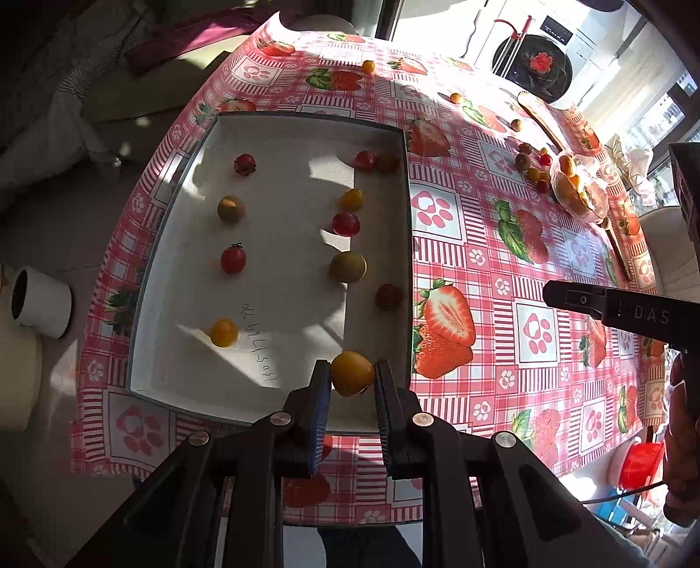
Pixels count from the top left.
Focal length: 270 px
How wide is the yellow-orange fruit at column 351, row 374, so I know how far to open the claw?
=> I'd put it at 2.0 centimetres.
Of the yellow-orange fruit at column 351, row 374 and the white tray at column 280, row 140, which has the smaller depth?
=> That's the yellow-orange fruit.
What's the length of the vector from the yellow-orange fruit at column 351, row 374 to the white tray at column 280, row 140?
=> Roughly 27.3 centimetres.
